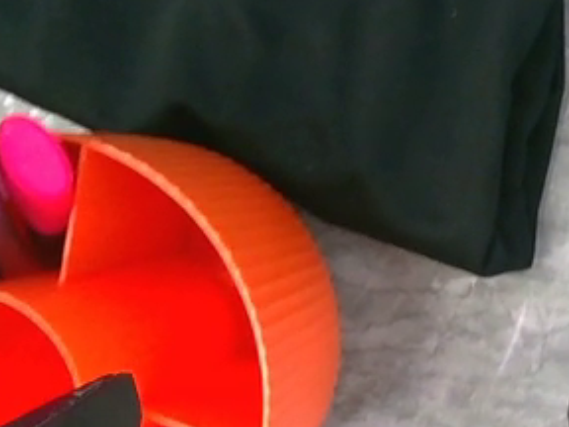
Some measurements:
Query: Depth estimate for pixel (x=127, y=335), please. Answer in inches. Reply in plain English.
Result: In camera coordinates, pixel (x=127, y=335) has a depth of 9.3 in.
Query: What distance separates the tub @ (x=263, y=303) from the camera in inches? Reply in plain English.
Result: The photo places the tub @ (x=263, y=303) at a depth of 8.8 in.
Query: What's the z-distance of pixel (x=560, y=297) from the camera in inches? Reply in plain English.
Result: In camera coordinates, pixel (x=560, y=297) has a depth of 10.9 in.
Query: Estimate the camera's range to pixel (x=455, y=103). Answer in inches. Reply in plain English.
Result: The distance between the camera and pixel (x=455, y=103) comes out to 10.1 in.
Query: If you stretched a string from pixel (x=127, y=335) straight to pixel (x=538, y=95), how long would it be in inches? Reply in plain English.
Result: Measured in 3D, the distance from pixel (x=127, y=335) to pixel (x=538, y=95) is 6.1 in.
